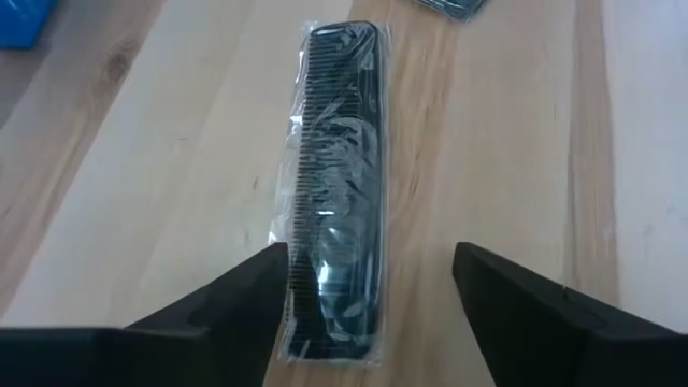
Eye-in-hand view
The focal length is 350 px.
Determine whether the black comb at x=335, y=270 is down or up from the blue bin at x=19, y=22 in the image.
Down
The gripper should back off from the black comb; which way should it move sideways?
Right
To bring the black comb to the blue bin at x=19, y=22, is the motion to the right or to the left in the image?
Left
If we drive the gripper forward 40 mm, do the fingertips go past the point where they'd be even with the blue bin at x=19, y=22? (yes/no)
No
